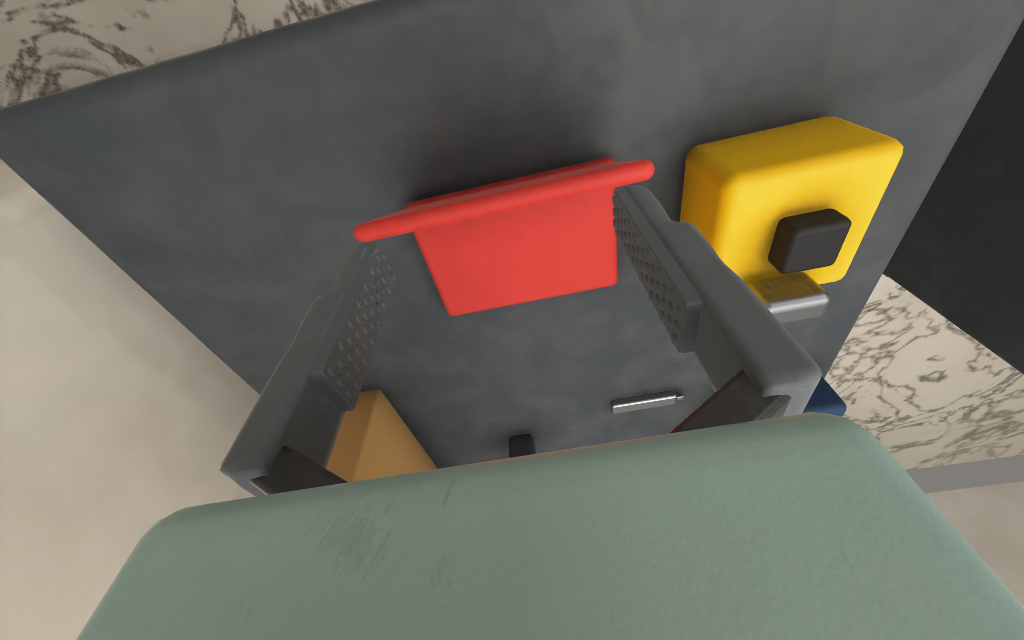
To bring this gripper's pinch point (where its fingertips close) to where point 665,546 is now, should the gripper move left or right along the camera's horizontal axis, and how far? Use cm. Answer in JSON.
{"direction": "right", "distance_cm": 1.9}

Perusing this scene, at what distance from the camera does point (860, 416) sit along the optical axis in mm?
2006

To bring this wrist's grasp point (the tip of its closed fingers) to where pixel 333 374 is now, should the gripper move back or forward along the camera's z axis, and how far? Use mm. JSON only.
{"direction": "back", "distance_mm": 43}

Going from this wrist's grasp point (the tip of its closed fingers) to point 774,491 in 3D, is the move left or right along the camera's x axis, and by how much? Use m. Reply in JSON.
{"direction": "right", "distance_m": 0.030}

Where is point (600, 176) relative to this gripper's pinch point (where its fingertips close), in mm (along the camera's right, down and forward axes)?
(41, -28, 18)

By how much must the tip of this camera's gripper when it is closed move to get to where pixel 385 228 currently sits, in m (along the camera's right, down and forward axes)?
(-0.049, -0.010, 0.028)

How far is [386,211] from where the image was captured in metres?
0.257

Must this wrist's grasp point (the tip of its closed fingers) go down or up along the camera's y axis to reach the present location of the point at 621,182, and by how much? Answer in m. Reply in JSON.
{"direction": "up", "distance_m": 0.026}

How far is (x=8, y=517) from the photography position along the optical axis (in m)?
0.272

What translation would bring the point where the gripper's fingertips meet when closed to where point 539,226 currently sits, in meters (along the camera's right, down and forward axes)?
(0.024, -0.035, 0.125)

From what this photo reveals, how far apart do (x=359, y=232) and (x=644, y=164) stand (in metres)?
0.121

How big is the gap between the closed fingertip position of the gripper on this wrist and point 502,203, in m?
0.030

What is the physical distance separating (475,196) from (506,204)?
2.3 cm

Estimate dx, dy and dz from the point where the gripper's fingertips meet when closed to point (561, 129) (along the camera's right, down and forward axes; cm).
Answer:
(3.5, -8.7, 9.6)

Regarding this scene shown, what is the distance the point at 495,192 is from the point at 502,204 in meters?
0.013

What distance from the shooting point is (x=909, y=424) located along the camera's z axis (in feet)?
6.843

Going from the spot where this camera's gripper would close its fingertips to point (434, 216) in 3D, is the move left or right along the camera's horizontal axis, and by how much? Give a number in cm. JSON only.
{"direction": "left", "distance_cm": 2.8}

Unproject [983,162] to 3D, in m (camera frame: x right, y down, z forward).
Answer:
(0.717, -0.240, 0.568)

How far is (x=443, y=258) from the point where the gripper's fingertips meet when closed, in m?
0.146

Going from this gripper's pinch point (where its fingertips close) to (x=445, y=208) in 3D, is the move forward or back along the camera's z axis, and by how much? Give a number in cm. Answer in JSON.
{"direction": "forward", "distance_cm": 2.5}
